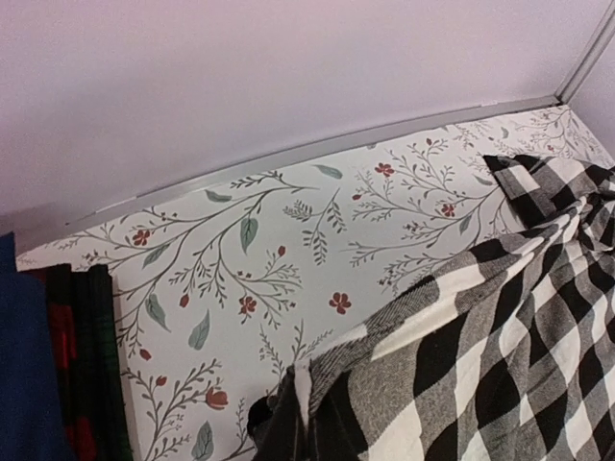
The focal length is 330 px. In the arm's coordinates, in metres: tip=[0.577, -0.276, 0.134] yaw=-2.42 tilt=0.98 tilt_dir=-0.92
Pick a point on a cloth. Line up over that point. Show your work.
Cloth: at (487, 362)
Where the gripper would land: (285, 396)
Error right in the picture ≈ 0.154 m
Error up in the picture ≈ 0.014 m
Picture right, in the arm's axes = (cos(yaw), sin(yaw)) = (cos(-2.42), sin(-2.42)) = (-0.751, -0.661)
Picture up, in the arm's axes = (-sin(yaw), cos(yaw)) = (0.661, -0.751)
Move = error right × picture right + error up × picture up = 0.154 × (-0.751, -0.661) + 0.014 × (0.661, -0.751) = (-0.106, -0.112) m
Goal = tip + move = (0.577, -0.276) + (-0.106, -0.112) = (0.471, -0.388) m
Length of the move = √((-0.106)² + (-0.112)²) = 0.154 m
Lined up before the move (within 0.02 m)? 0.154 ≥ 0.02, so no
